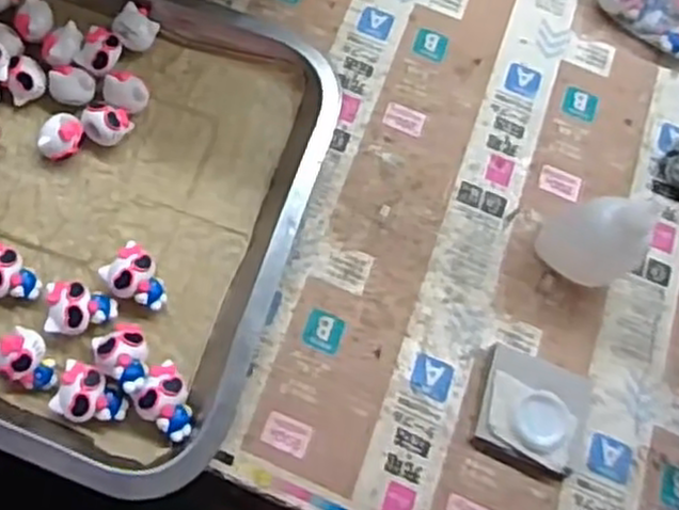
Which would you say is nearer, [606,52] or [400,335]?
[400,335]

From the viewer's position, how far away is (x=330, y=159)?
17.62 inches

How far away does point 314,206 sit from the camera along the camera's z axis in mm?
435

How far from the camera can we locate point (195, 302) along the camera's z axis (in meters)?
0.405

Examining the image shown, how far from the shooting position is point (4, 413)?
1.208 ft

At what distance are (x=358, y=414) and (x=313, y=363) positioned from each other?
33mm

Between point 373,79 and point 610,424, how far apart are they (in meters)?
0.222

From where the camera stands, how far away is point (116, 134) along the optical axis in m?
0.406

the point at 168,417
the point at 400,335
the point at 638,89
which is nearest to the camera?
the point at 168,417

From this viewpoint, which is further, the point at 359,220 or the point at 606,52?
the point at 606,52

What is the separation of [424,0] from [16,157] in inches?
10.52

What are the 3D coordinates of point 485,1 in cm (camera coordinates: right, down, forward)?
(9.1, -16.2, 49.4)

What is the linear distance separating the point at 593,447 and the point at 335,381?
0.133m

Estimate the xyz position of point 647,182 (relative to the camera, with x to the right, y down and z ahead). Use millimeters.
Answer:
(175, -45, 481)

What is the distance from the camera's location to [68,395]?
0.364 metres

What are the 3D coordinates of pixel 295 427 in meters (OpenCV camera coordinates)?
(-0.025, 0.084, 0.405)

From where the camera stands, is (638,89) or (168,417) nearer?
(168,417)

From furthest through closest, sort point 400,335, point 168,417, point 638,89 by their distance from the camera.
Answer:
point 638,89
point 400,335
point 168,417

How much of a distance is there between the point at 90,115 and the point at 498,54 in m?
0.252

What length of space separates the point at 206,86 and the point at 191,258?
103 millimetres

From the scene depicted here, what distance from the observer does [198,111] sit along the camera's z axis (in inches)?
17.09

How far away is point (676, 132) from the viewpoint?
49.1cm

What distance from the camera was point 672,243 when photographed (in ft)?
1.559
